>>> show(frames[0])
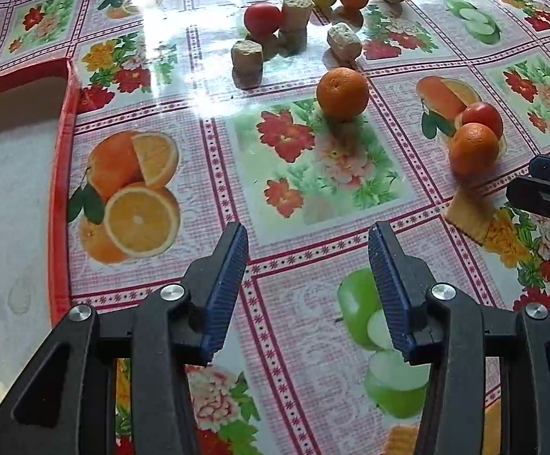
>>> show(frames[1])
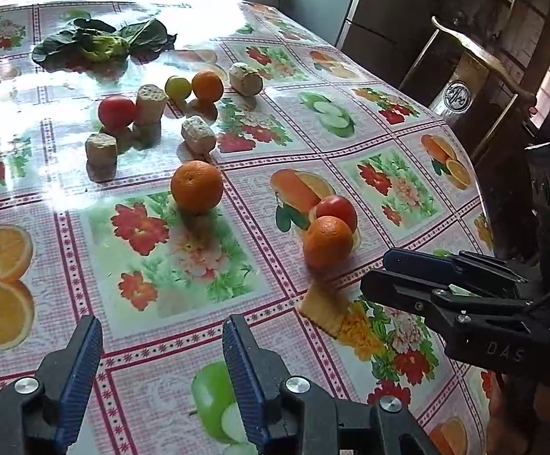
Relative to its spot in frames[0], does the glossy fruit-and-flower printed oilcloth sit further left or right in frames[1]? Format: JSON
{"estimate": "left"}

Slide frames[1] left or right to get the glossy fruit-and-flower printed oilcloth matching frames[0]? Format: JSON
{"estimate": "right"}

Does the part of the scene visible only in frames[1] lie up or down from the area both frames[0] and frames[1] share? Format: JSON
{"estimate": "up"}

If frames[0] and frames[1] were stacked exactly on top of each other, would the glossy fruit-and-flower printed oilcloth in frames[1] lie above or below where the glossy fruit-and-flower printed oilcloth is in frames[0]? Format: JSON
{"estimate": "below"}

